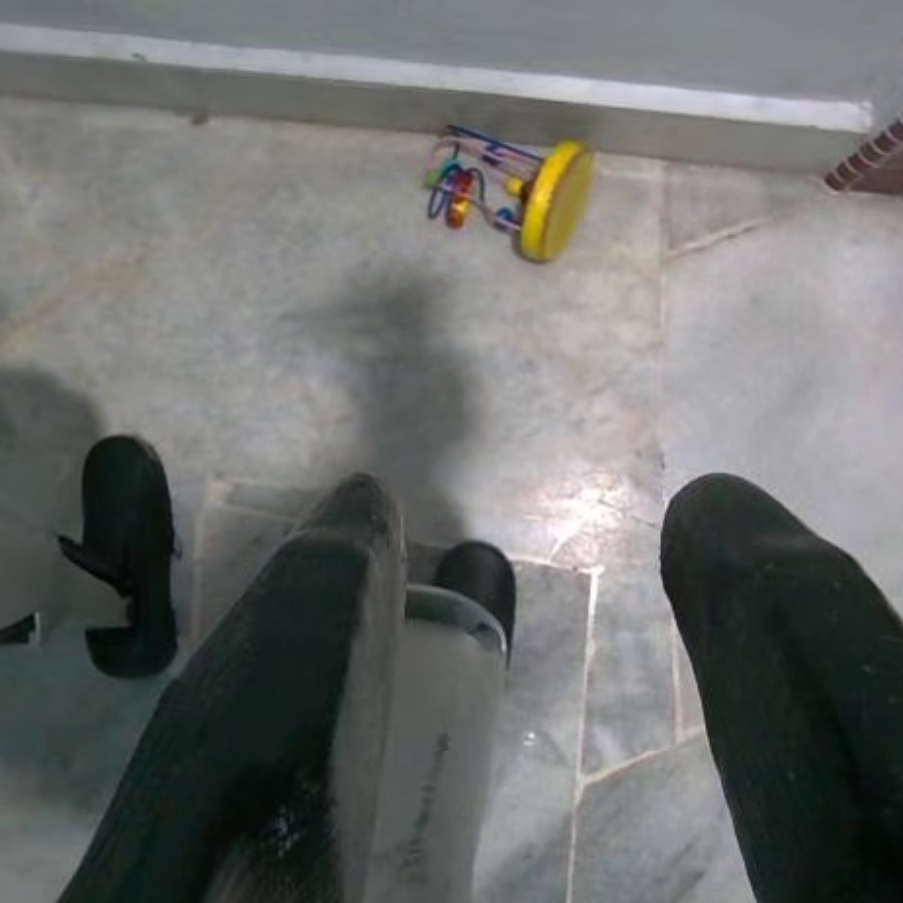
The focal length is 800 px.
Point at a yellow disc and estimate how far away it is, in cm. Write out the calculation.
Pixel: (561, 186)
Opposite edges: (538, 259), (574, 143)
Span in pixels = √((574 − 538)² + (259 − 143)²) = 121 px
Real span ≈ 8.5 cm
Distance = focal length × real span / span in pixels = 800 × 8.5 / 121 = 56.2 cm
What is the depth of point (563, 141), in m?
0.57
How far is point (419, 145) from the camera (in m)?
0.65
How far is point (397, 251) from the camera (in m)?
0.66
